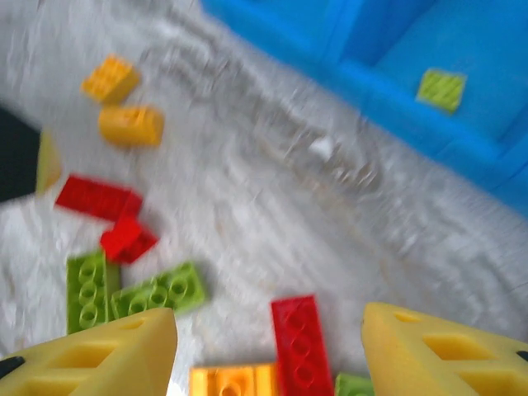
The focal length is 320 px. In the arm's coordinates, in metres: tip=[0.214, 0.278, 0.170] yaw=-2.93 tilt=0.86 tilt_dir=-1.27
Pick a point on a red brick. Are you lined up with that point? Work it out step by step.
Red brick: at (301, 343)
Spot straight below the gripper: (291, 330)
Offset right in the image ≈ 0.006 m
Offset up in the image ≈ -0.009 m
Image right, in the arm's axes = (cos(yaw), sin(yaw)) = (cos(-2.93), sin(-2.93)) = (-0.978, -0.210)
Image up, in the arm's axes = (-sin(yaw), cos(yaw)) = (0.210, -0.978)
Move = offset right * image right + offset up * image up = 0.006 * (-0.978, -0.210) + (-0.009) * (0.210, -0.978) = (-0.008, 0.008) m
Target = tip + move = (0.214, 0.278) + (-0.008, 0.008) = (0.206, 0.286) m
Length of the move = sqrt((-0.008)^2 + 0.008^2) = 0.011 m
Lined up (within 0.02 m)? 0.011 < 0.02, so yes
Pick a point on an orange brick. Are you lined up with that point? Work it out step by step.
Orange brick: at (233, 381)
Spot straight below the gripper: (291, 330)
Offset right in the image ≈ -0.039 m
Offset up in the image ≈ -0.030 m
Image right, in the arm's axes = (cos(yaw), sin(yaw)) = (cos(-2.93), sin(-2.93)) = (-0.978, -0.210)
Image up, in the arm's axes = (-sin(yaw), cos(yaw)) = (0.210, -0.978)
Move = offset right * image right + offset up * image up = -0.039 * (-0.978, -0.210) + (-0.030) * (0.210, -0.978) = (0.032, 0.038) m
Target = tip + move = (0.214, 0.278) + (0.032, 0.038) = (0.246, 0.316) m
Length of the move = sqrt(0.032^2 + 0.038^2) = 0.050 m
Lined up (within 0.02 m)? 0.050 >= 0.02, so no
